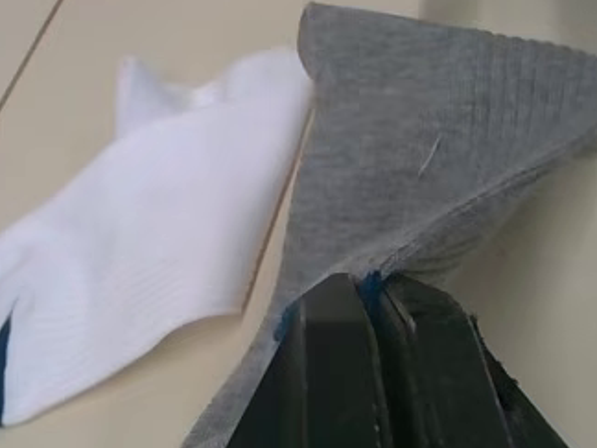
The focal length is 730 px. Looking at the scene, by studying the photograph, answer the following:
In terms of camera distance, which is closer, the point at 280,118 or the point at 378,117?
the point at 378,117

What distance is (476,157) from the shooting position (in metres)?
0.170

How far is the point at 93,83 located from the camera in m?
0.307

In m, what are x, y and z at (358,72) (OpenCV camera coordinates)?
(0.017, -0.043, 0.209)

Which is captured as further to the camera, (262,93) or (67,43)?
(67,43)

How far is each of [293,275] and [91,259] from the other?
79 millimetres

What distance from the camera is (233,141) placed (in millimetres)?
240

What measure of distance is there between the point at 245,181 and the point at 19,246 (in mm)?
85

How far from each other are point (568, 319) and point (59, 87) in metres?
0.230

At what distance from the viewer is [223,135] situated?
24.2cm

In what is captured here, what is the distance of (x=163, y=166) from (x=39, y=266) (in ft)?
0.174

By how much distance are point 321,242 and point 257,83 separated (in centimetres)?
9.2

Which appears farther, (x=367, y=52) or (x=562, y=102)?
(x=367, y=52)

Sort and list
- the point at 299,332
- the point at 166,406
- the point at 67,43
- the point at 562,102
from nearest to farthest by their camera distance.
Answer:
the point at 299,332 < the point at 562,102 < the point at 166,406 < the point at 67,43

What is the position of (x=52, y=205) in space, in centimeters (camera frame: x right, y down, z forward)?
(-8.6, -0.7, 25.6)

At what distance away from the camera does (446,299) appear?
0.083 metres

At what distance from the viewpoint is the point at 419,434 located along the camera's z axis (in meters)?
0.064

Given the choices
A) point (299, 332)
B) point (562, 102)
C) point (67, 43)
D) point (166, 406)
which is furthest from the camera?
point (67, 43)

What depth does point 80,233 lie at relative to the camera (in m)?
0.241

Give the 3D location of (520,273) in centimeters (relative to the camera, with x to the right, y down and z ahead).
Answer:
(6.0, 1.3, 19.5)

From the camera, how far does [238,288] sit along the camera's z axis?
21.4cm

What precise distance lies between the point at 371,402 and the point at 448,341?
1.2 cm

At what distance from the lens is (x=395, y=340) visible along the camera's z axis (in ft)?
0.248
